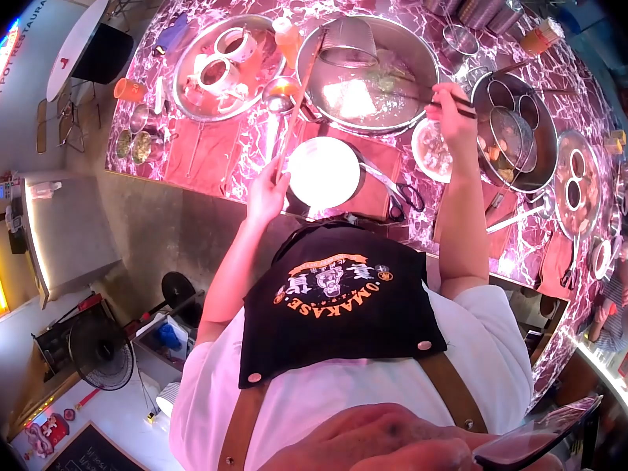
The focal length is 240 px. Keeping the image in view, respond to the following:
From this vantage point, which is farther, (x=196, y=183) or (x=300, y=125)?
(x=196, y=183)

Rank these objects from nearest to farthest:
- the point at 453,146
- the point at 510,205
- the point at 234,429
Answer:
the point at 234,429
the point at 453,146
the point at 510,205

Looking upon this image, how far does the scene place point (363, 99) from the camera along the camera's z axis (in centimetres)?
62.5

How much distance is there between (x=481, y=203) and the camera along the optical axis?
321mm

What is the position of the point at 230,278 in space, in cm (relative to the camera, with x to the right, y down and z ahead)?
(-16.2, 8.2, 44.0)

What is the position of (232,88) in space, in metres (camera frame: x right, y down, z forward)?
(-0.273, -0.494, 0.665)

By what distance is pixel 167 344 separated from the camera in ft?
3.99

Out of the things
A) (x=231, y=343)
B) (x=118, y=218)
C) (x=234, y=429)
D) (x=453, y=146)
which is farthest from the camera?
(x=118, y=218)

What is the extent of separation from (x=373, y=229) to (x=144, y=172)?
84.3 cm

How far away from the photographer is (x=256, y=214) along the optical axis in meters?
0.44

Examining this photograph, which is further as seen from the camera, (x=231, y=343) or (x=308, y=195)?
(x=308, y=195)

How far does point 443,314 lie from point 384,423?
20.3 cm

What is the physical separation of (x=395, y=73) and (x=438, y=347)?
74.1cm

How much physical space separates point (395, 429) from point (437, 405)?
0.480 ft

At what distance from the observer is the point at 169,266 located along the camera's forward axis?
175.9 centimetres

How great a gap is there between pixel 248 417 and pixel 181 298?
1937 mm

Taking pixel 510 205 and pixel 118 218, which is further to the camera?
pixel 118 218

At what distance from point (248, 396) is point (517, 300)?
2.02 meters

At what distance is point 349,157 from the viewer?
556mm

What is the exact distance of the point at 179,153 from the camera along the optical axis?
683mm

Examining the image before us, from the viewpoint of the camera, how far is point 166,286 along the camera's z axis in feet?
5.89

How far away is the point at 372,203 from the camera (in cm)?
62.7

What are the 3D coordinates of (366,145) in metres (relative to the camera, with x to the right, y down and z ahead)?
(0.139, -0.240, 0.600)
